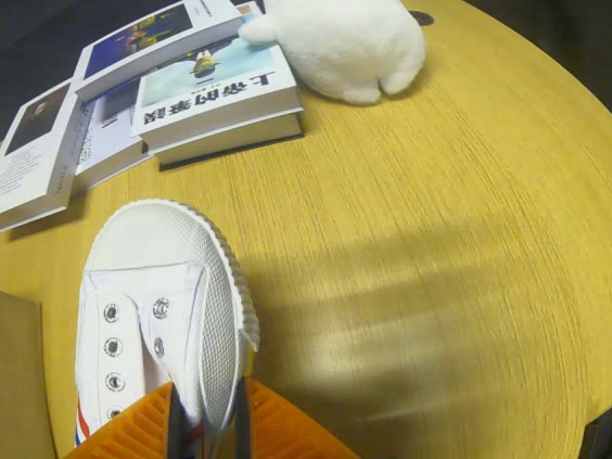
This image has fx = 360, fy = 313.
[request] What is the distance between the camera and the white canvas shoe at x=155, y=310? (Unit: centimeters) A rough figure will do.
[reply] 13 cm
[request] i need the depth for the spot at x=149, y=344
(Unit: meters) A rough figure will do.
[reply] 0.13 m
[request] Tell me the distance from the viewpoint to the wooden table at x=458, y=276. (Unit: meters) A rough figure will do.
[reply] 0.26 m
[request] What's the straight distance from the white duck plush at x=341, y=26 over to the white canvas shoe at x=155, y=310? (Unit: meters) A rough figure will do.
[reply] 0.30 m
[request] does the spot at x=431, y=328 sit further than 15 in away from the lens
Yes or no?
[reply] No
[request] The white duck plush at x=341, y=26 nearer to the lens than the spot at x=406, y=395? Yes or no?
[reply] No
